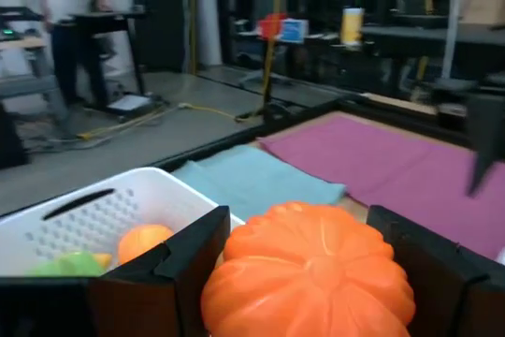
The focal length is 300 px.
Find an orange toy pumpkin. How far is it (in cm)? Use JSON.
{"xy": [310, 275], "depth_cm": 6.3}
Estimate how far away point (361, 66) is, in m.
3.485
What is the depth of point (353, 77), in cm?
359.5
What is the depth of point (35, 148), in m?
2.617
